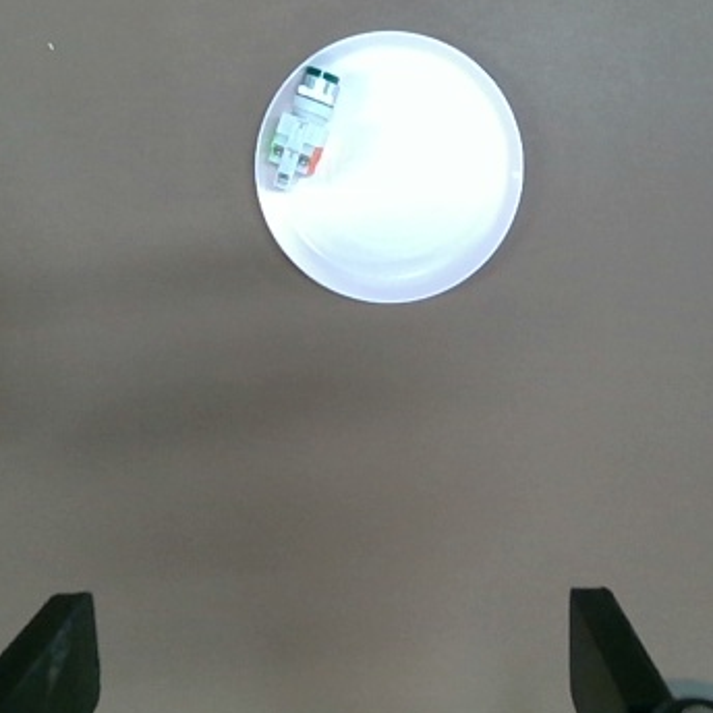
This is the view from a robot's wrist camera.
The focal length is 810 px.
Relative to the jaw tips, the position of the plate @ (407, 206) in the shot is higher.
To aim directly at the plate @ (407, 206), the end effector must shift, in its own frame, up.
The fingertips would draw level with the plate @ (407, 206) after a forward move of 41.9 cm.
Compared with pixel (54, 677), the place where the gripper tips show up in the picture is higher.
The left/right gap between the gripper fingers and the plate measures 3.0 cm to the right.
